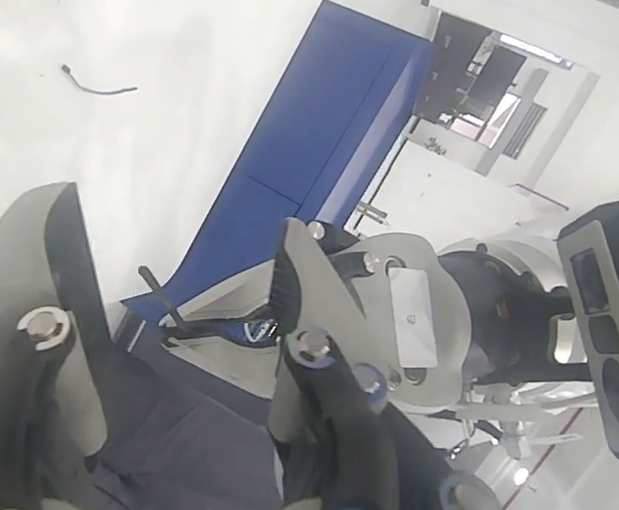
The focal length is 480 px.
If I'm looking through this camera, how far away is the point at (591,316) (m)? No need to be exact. 0.15 m or so.
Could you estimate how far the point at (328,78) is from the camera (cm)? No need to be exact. Estimated at 77 cm.
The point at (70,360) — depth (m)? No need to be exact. Roughly 0.08 m.
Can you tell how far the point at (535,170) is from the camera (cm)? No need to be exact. Depth: 681 cm.
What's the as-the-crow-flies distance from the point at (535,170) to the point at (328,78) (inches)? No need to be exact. 265 in
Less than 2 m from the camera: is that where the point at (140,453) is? yes
